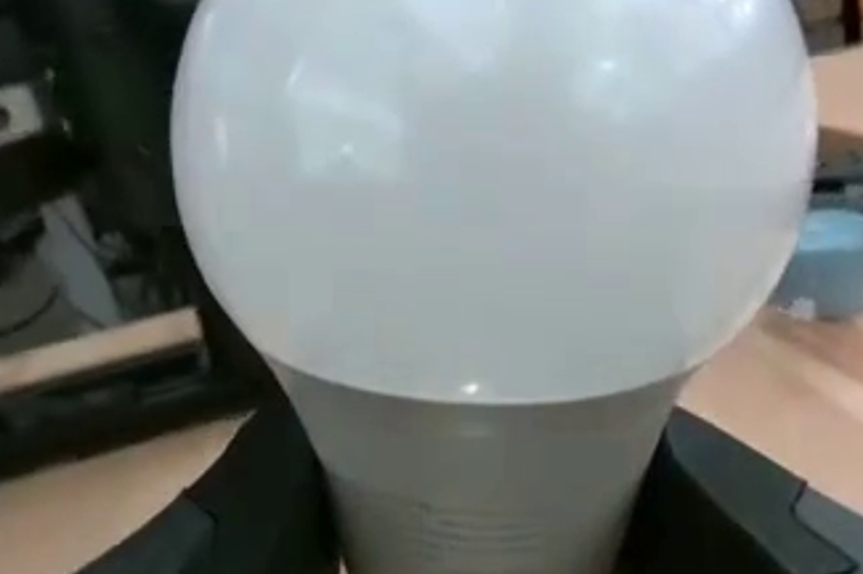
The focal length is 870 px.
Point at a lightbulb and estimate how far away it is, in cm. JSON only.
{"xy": [497, 128], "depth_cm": 6.0}
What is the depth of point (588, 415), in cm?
6.7
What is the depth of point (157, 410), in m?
0.411
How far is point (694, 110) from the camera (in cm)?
6.2
